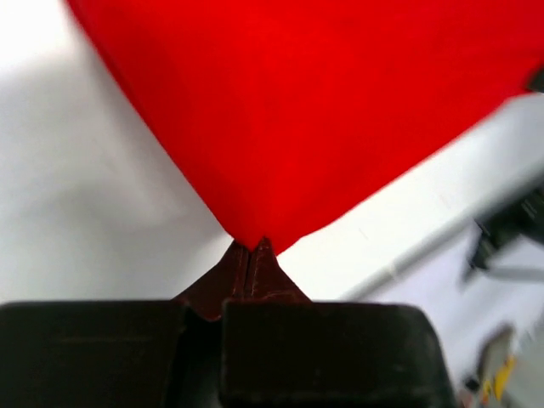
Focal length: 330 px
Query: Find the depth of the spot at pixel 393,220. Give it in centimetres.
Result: 28.6 centimetres
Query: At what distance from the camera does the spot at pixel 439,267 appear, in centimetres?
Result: 37.2 centimetres
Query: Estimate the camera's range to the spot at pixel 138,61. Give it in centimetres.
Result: 13.5 centimetres
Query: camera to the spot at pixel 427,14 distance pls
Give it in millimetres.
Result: 197 millimetres
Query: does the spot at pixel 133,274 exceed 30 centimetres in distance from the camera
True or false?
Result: false
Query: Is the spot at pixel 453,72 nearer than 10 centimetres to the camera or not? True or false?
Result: false
